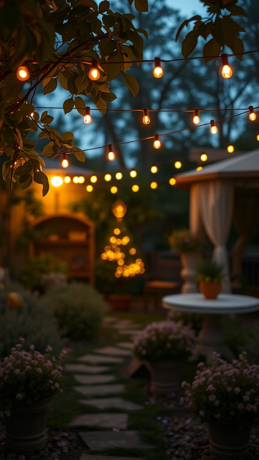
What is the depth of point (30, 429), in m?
2.879
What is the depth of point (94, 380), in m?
4.785
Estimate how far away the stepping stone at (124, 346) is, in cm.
627.7
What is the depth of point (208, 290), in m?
5.410
